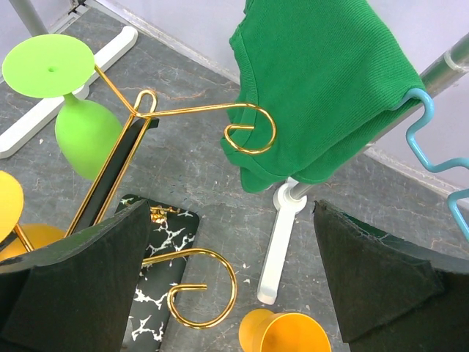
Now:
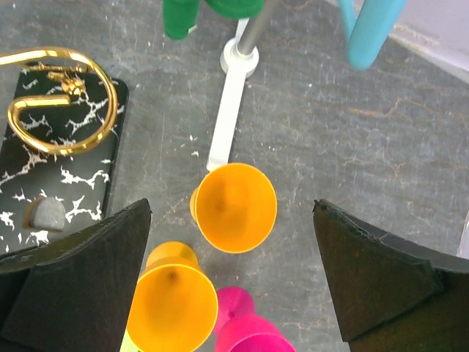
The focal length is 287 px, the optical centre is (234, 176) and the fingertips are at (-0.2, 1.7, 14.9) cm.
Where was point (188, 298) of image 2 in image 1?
out of view
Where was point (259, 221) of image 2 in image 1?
out of view
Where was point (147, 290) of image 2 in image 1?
out of view
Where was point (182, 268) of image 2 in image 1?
out of view
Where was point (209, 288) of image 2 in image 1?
out of view
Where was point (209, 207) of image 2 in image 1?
[263, 345]
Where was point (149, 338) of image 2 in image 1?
out of view
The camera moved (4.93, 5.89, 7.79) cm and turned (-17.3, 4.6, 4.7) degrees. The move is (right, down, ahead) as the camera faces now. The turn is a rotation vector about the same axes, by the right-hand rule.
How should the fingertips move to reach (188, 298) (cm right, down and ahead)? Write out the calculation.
Match in image 1: out of view, so can't triangulate
Estimated depth ≈ 32.1 cm
Right of the camera = (x - centre x) × depth / focal length = (188 - 234) × 32.1 / 287 = -5.1 cm
Down from the camera = (y - centre y) × depth / focal length = (298 - 176) × 32.1 / 287 = 13.6 cm
From the fingertips = (right, down, depth) - fingertips = (-5.1, 13.6, 32.1) - (-0.2, 1.7, 14.9) = (-4.9, 11.9, 17.2) cm
Is that point where the fingertips would close? no
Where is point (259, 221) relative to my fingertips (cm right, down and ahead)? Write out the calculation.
Match in image 1: out of view, so can't triangulate
Estimated depth ≈ 30.2 cm
Right of the camera = (x - centre x) × depth / focal length = (259 - 234) × 30.2 / 287 = 2.6 cm
Down from the camera = (y - centre y) × depth / focal length = (221 - 176) × 30.2 / 287 = 4.7 cm
From the fingertips = (right, down, depth) - fingertips = (2.6, 4.7, 30.2) - (-0.2, 1.7, 14.9) = (2.8, 3.0, 15.3) cm
Is that point where the fingertips would close? no
